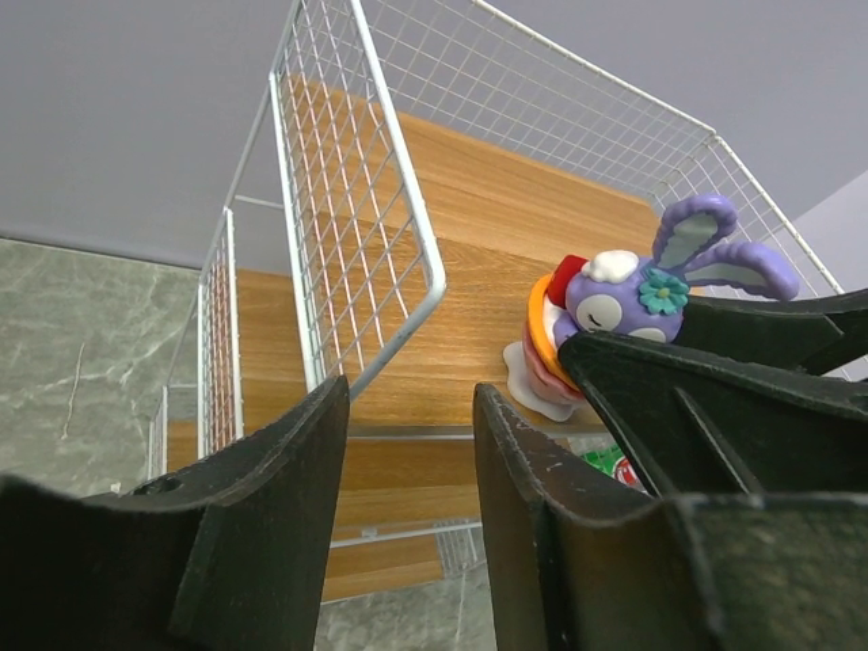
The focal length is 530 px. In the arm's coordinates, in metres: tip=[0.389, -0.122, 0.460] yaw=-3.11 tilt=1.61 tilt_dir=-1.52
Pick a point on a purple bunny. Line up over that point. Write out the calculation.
Purple bunny: at (631, 294)
Spot straight below the gripper: (370, 434)
Offset right in the picture ≈ 0.049 m
Offset up in the picture ≈ 0.026 m
Picture right, in the arm's axes = (cos(yaw), sin(yaw)) = (cos(-3.11), sin(-3.11)) = (-1.000, -0.032)
Picture up, in the arm's axes = (-sin(yaw), cos(yaw)) = (0.032, -1.000)
Move = offset right × picture right + offset up × picture up = 0.049 × (-1.000, -0.032) + 0.026 × (0.032, -1.000) = (-0.048, -0.028) m
New position = tip + move = (0.389, -0.122) + (-0.048, -0.028) = (0.341, -0.150) m
Length of the move = √((-0.048)² + (-0.028)²) = 0.056 m
Already lined up (within 0.02 m)? 0.056 ≥ 0.02, so no
